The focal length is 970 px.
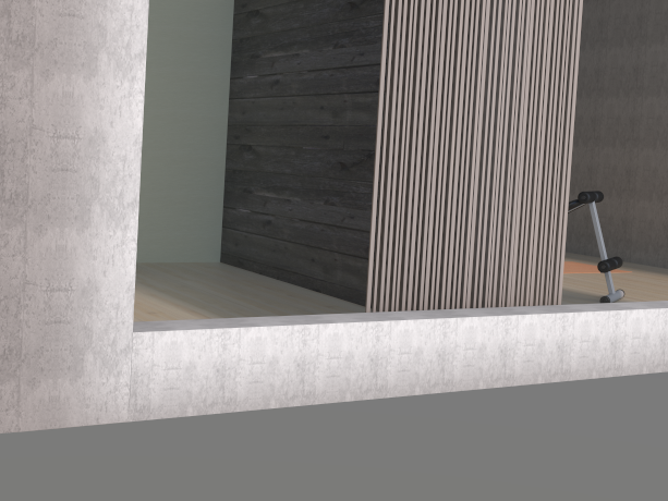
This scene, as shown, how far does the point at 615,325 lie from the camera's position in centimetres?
454

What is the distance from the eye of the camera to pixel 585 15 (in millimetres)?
10037

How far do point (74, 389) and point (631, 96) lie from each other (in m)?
7.64

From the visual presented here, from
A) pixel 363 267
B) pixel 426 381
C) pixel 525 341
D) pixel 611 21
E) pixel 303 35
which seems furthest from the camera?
pixel 611 21

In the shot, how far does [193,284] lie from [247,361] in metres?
2.80

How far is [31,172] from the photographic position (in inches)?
120

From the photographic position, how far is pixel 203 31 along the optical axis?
7.27m

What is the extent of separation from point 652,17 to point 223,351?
23.8ft

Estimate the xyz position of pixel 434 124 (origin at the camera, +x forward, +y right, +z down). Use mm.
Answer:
(4123, 428, -538)

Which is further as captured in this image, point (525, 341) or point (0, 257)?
point (525, 341)

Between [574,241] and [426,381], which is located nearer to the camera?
[426,381]

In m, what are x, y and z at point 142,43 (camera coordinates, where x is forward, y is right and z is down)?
(3.18, -0.64, -0.69)

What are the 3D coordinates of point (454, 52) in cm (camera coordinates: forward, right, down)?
(418, 53, -86)

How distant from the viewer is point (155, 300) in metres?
5.59

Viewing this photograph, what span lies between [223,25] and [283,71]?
96 cm

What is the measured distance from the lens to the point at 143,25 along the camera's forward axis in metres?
3.18

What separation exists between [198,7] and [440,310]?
13.1ft

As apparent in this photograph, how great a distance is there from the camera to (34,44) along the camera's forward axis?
9.85ft

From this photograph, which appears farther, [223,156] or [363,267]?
[223,156]

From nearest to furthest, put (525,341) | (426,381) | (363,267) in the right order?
(426,381) < (525,341) < (363,267)

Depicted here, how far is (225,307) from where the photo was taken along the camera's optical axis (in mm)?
5487

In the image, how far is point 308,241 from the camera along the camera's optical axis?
6404mm

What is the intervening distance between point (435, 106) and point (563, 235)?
977mm
